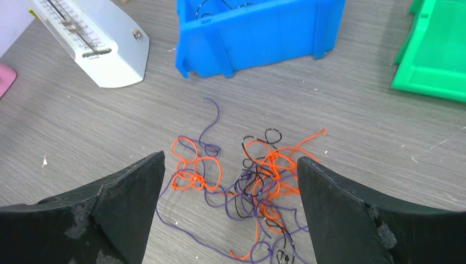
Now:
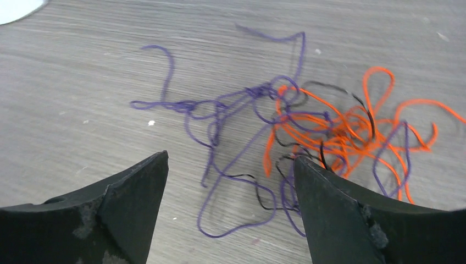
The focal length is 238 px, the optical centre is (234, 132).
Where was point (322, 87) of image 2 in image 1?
hidden
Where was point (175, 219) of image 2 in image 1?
[197, 257]
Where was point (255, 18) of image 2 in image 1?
[284, 120]
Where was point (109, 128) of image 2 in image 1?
hidden
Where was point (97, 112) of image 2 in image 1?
hidden
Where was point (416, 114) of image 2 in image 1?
hidden
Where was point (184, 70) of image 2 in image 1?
[228, 145]
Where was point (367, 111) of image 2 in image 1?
hidden
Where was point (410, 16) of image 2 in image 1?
[392, 141]
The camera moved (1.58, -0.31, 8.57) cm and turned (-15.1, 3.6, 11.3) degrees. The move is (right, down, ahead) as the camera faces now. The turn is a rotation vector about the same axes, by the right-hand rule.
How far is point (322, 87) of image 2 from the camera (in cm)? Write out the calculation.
In image 1: hidden, so can't triangulate
Estimated depth ≈ 20.7 cm
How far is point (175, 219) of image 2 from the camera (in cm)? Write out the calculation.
In image 1: (197, 257)
Lens distortion: small
Without the rotation = (197, 257) rotated by (15.1, -3.6, -11.3) degrees = (203, 192)
Parallax in x = 203 - 175 = 28 px
Pixels from centre = 203 - 234 = -31 px
Depth = (focal length · move right - pixels from centre · move ahead) / parallax = (238 · 1.58 - (-31) · 8.57) / 28 = (376.04 - (-265.67)) / 28 = 641.71 / 28 = 22.9 cm
